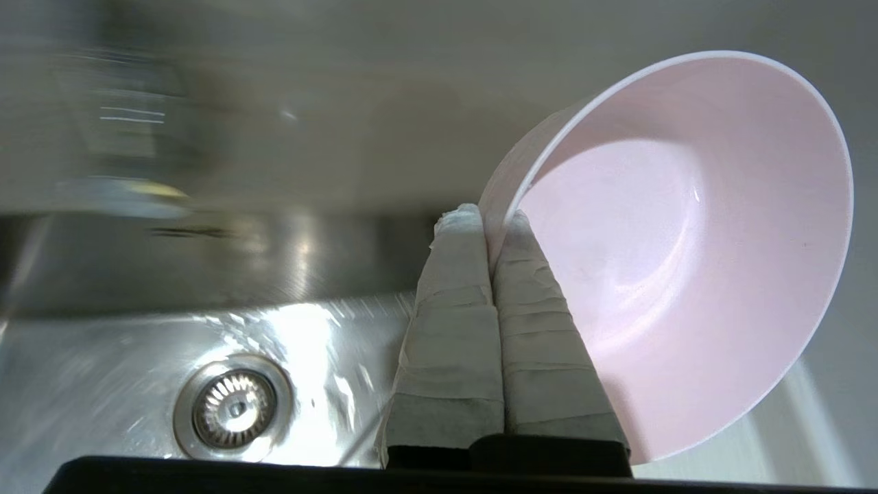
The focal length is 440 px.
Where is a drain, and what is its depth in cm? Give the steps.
Pixel: (230, 422)
Edge pixels: (177, 404), (291, 409)
Size in the image = √((291 - 177)² + (409 - 404)²) = 114 px
Physical size ≈ 11.8 cm
Distance from the camera = focal length · physical size / size in the image = 440 · 11.8 / 114 = 45.5 cm
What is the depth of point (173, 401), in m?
0.462
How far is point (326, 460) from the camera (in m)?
0.464
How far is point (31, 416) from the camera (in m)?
0.434
